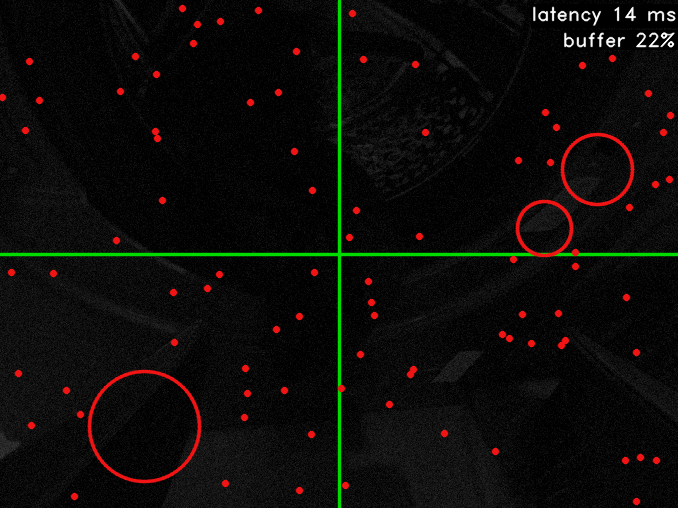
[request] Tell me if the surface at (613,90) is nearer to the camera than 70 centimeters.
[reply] Yes
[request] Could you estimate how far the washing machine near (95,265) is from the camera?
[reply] About 30.8 centimeters.
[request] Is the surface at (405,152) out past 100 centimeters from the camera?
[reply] No
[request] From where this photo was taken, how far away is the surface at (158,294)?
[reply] About 34.2 centimeters from the camera.
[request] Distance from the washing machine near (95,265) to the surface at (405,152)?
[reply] Roughly 50.0 centimeters in a straight line.
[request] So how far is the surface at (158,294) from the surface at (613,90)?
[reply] Around 36.6 centimeters, point to point.
